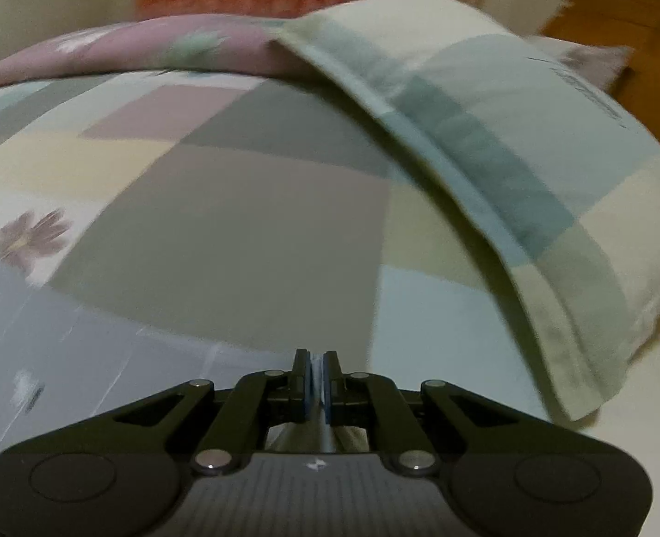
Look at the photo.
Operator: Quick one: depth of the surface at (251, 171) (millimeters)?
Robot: Somewhere near 319 mm.
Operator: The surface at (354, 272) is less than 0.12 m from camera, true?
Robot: Nope
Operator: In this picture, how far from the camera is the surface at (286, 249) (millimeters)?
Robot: Somewhere near 250 mm.
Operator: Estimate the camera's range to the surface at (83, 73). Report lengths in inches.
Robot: Close to 22.3 in.
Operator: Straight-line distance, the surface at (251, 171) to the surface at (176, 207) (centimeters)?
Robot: Straight line: 8.6 cm.
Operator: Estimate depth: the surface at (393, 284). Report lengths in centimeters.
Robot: Maybe 24.5 cm.
